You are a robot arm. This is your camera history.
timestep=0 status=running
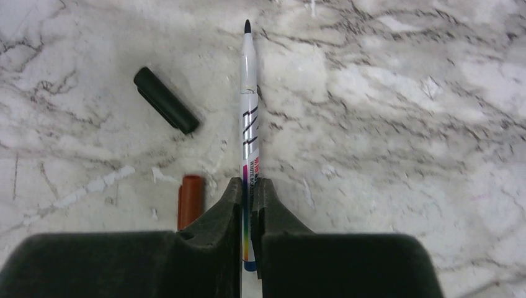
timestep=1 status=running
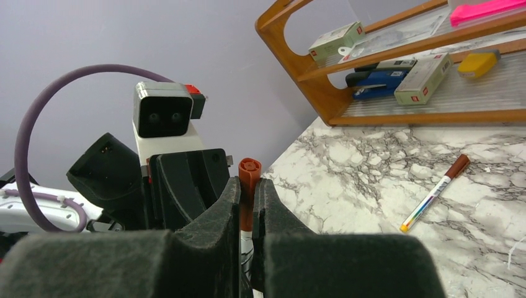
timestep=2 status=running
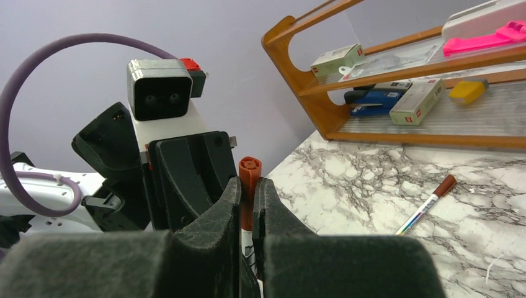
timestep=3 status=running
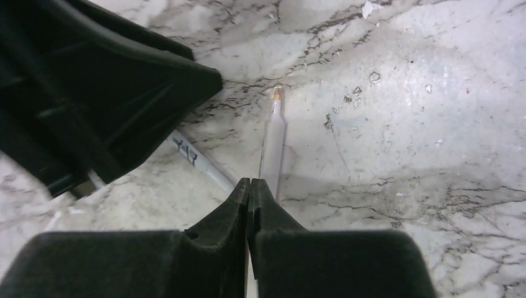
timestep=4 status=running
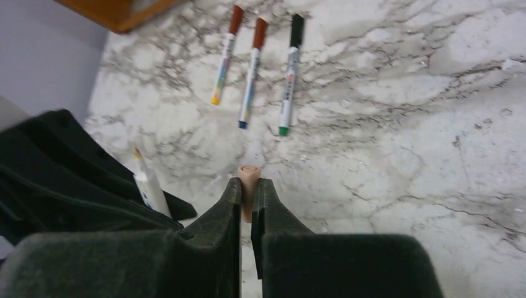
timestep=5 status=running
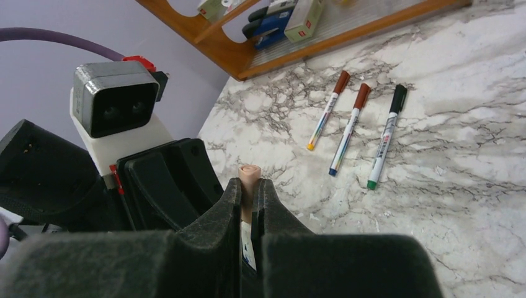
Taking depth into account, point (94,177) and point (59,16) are 55.8 cm apart.
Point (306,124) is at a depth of 45.2 cm.
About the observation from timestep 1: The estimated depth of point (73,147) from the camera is 59.9 cm.
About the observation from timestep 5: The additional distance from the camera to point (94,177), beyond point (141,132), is 3.6 cm.
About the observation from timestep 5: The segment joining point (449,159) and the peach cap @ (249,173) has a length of 23.9 cm.
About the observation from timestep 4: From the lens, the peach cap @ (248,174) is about 13.6 cm away.
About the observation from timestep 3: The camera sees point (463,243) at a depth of 14.7 cm.
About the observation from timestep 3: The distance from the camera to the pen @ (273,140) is 17.2 cm.
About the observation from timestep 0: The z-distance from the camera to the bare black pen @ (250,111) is 14.2 cm.
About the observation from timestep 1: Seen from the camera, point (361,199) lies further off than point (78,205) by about 11.7 cm.
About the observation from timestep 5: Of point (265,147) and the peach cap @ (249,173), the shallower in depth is the peach cap @ (249,173).
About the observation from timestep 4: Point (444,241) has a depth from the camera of 19.9 cm.
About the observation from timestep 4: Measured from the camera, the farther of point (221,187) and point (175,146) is point (175,146).
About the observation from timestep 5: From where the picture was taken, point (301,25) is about 52.4 cm away.
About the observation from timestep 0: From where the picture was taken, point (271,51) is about 14.4 cm away.
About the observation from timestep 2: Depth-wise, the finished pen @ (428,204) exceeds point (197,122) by 16.4 cm.
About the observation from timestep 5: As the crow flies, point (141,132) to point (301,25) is 43.9 cm.
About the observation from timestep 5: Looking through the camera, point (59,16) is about 57.3 cm away.
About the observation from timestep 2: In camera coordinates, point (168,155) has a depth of 18.8 cm.
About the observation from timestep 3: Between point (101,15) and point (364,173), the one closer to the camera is point (101,15).
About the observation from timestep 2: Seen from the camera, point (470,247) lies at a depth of 32.3 cm.
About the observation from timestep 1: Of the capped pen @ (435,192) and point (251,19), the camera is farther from point (251,19).
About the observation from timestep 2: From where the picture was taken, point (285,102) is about 79.2 cm away.
